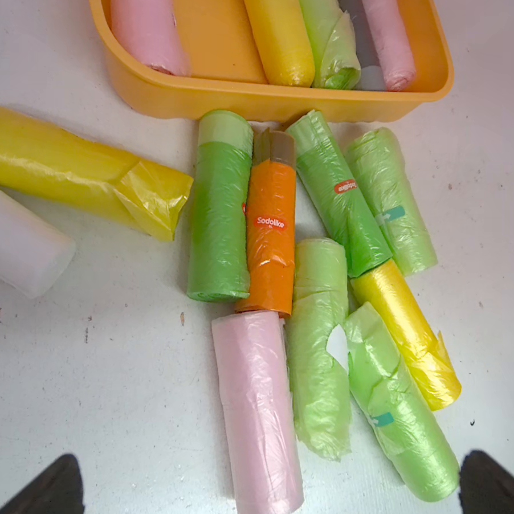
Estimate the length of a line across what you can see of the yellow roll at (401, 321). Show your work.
Real size ≈ 12.9 cm
Edge pixels: (370, 272), (453, 401)
Size in pixels = √((453 − 370)² + (401 − 272)²) = 153 px
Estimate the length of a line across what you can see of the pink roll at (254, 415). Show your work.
Real size ≈ 4.8 cm
Edge pixels: (224, 420), (291, 411)
Size in pixels = √((291 − 224)² + (420 − 411)²) = 68 px
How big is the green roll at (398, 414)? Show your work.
Real size ≈ 15.7 cm
Edge pixels: (347, 319), (443, 498)
Size in pixels = √((443 − 347)² + (498 − 319)²) = 203 px
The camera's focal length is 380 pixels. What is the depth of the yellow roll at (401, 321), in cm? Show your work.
Distance = focal length × real size ÷ size in pixels = 380 × 12.9 ÷ 153 = 32.0 cm
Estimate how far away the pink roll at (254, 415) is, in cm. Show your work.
Distance = focal length × real size ÷ size in pixels = 380 × 4.8 ÷ 68 = 26.8 cm
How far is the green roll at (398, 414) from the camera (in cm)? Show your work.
Distance = focal length × real size ÷ size in pixels = 380 × 15.7 ÷ 203 = 29.4 cm
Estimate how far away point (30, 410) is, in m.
0.25
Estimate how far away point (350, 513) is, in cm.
31.8
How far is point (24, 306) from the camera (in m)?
0.26
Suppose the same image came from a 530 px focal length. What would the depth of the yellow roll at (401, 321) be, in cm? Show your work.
Distance = focal length × real size ÷ size in pixels = 530 × 12.9 ÷ 153 = 44.7 cm
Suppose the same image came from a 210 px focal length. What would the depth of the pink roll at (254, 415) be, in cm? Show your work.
Distance = focal length × real size ÷ size in pixels = 210 × 4.8 ÷ 68 = 14.8 cm
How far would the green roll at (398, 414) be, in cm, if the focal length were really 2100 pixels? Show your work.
Distance = focal length × real size ÷ size in pixels = 2100 × 15.7 ÷ 203 = 162.4 cm
